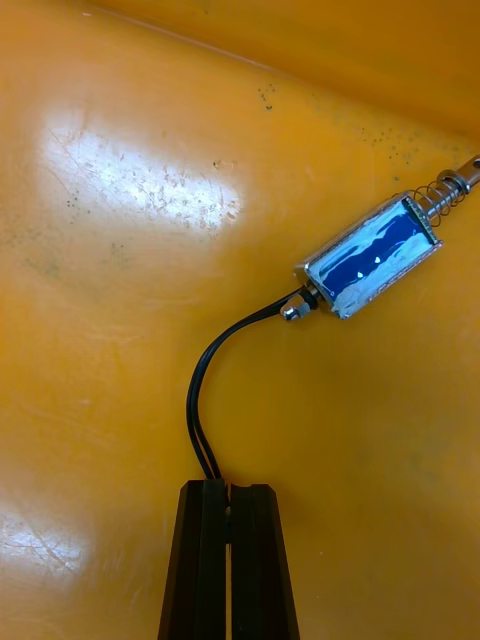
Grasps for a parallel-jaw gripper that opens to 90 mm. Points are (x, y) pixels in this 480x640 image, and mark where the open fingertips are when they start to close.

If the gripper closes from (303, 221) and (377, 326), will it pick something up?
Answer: Yes

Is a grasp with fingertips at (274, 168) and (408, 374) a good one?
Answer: Yes

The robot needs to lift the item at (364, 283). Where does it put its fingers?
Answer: [[315, 196], [405, 322]]

